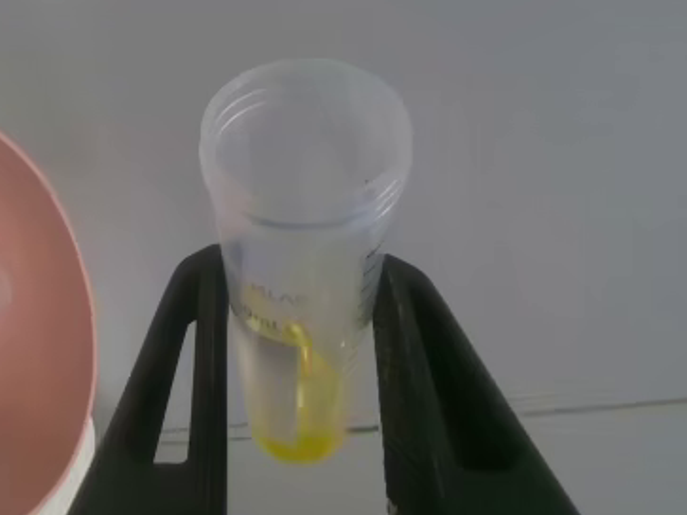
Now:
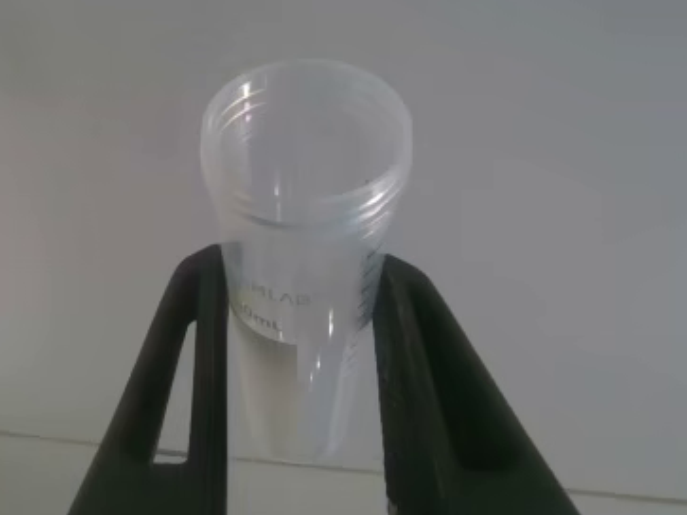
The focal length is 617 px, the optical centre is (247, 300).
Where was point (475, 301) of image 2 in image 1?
[640, 180]
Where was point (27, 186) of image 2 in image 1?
[129, 196]
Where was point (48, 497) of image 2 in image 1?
[235, 497]
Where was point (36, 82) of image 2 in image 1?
[108, 94]
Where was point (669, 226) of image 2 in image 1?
out of view
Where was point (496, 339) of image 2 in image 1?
[684, 218]
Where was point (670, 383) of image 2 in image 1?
out of view
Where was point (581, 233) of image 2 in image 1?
out of view
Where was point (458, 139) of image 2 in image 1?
out of view
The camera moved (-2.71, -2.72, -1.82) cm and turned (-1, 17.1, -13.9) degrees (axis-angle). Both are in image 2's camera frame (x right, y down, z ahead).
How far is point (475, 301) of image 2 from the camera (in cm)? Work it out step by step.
Match in image 1: (640, 180)
Lens distortion: small
With the camera's turn undone = (640, 180) rotated by (1, -17.1, 13.9) degrees = (434, 250)
Disparity in y = 250 − 301 = -51 px
Pixels from centre = 250 − 300 = -50 px
Depth = (focal length × move down − pixels from centre × move ahead) / disparity = (617 × (-2.72) − (-50) × (-1.82)) / (-51) = (-1678.24 − 91) / (-51) = -1769.24 / (-51) = 34.7 cm
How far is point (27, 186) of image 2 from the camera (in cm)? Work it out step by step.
Match in image 1: (129, 196)
Lens distortion: small
With the camera's turn undone = (129, 196) rotated by (1, -17.1, 13.9) degrees = (-44, 122)
Disparity in x = -44 − 27 = -71 px
Pixels from centre = -44 − 247 = -291 px
Depth = (focal length × move right − pixels from centre × move ahead) / disparity = (617 × (-2.71) − (-291) × (-1.82)) / (-71) = (-1672.07 − 529.62) / (-71) = -2201.69 / (-71) = 31.0 cm
